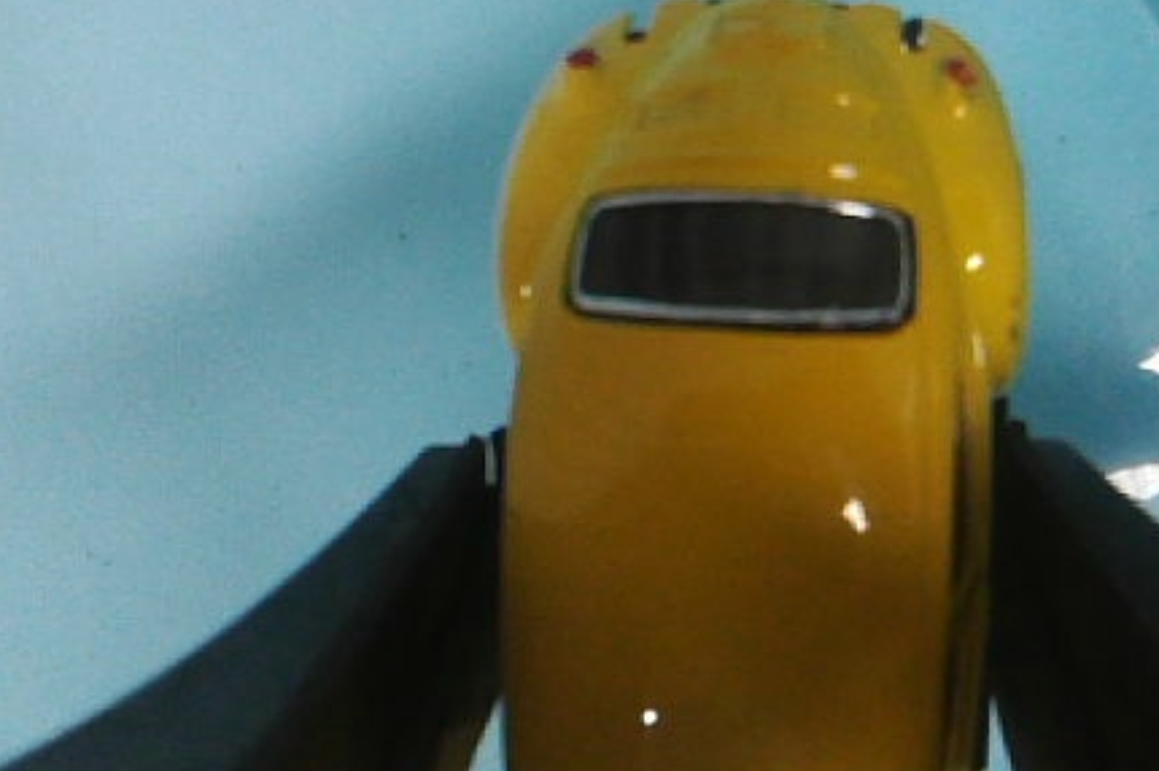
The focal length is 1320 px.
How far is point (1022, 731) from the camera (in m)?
0.108
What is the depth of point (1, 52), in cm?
20.6
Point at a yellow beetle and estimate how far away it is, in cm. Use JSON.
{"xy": [769, 246], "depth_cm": 10.6}
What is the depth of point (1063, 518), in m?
0.098
